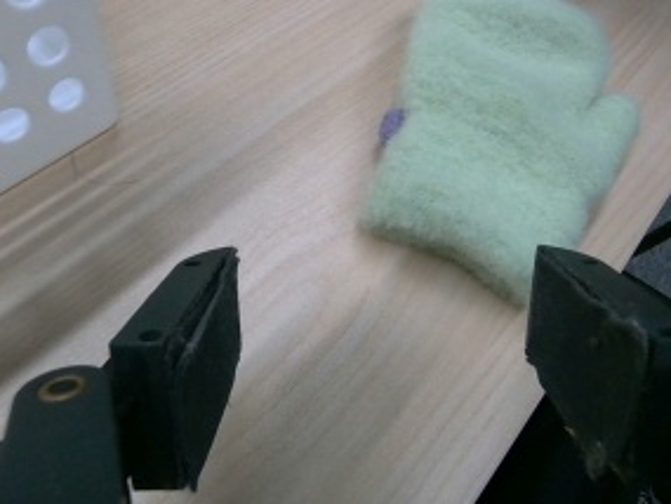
<question>Stitching this image onto the left end of a panorama, would the green felt toy sit nearer the stitch line than the far edge?</question>
<answer>Yes.</answer>
<question>With 12 o'clock as straight ahead, which is closer to the direction of the green felt toy for a viewer at the camera looking where it looks: 9 o'clock or 3 o'clock?</question>
<answer>3 o'clock.</answer>
